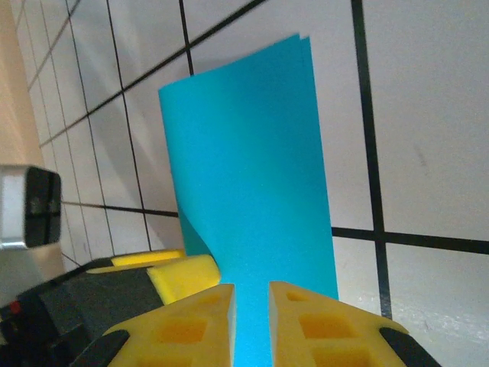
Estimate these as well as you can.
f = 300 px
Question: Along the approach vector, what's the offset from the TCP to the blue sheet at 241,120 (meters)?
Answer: 0.08 m

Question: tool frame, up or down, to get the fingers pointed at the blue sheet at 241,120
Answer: up

